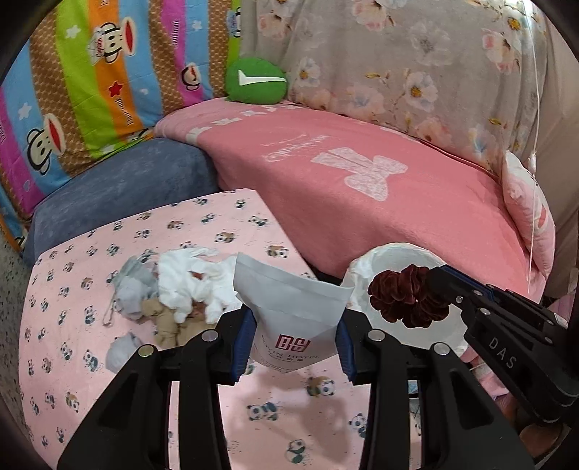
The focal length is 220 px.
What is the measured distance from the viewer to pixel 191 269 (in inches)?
10.65

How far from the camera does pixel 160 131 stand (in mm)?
792

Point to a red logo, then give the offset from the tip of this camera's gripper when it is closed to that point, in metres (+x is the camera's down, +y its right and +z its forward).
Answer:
[293,343], offset (0.018, 0.000, -0.029)

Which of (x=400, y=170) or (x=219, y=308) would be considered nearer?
(x=219, y=308)

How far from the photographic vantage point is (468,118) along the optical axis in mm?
605

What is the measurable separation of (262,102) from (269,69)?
0.719ft

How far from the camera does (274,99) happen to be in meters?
1.055

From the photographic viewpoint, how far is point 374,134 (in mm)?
795

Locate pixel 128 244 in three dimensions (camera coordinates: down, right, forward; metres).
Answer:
(0.015, -0.327, 0.349)

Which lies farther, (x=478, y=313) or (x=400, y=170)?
(x=400, y=170)

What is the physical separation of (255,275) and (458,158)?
103.9cm

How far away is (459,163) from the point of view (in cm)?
70.7

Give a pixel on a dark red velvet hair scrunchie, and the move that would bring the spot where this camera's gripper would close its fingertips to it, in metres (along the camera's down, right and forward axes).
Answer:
[410,296], offset (0.009, 0.087, 0.015)

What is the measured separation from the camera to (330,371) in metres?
0.240

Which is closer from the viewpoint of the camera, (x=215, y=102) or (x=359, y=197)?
(x=359, y=197)

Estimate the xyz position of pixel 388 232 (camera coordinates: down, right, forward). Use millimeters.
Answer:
(-9, 191, 425)

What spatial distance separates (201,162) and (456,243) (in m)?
0.794

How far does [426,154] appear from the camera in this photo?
0.705 m

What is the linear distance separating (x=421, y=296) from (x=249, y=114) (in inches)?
36.70
